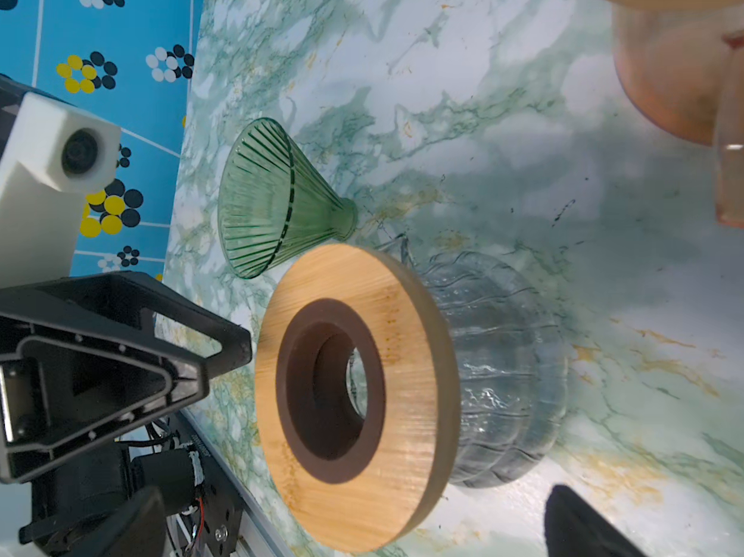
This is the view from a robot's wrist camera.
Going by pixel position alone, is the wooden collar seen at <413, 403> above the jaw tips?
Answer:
Yes.
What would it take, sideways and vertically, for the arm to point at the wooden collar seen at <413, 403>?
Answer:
Right 1.9 cm, up 0.5 cm.
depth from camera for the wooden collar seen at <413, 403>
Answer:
11.6 cm.
